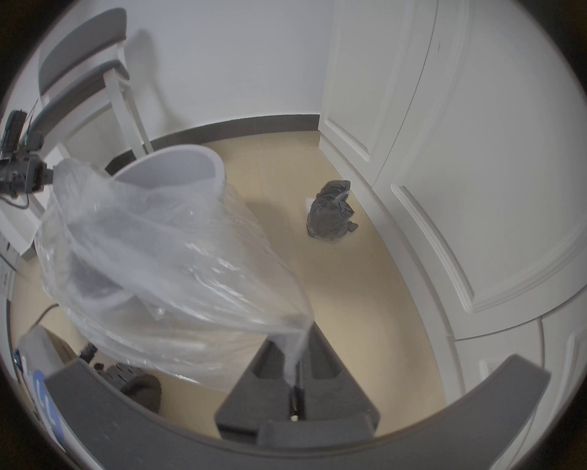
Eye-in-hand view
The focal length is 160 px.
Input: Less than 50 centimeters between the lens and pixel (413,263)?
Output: yep
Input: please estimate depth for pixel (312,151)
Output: approximately 64.3 centimeters
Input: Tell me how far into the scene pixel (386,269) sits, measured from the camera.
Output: approximately 35.6 centimeters
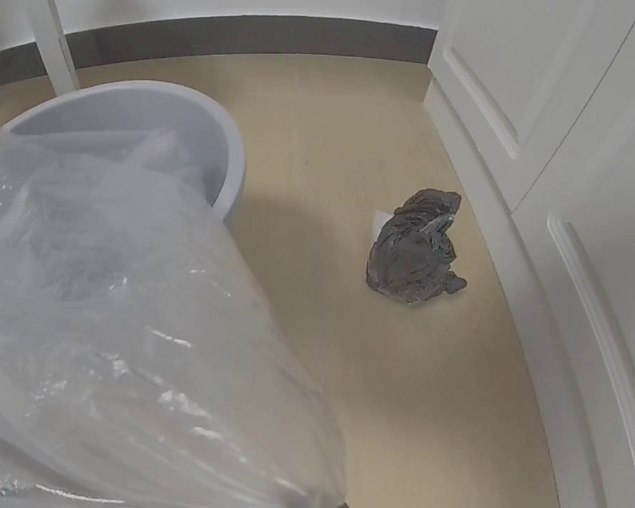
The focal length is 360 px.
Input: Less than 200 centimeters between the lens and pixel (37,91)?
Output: yep
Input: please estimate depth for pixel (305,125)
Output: approximately 65.8 centimeters
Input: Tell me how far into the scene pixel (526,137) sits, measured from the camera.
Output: approximately 41.2 centimeters
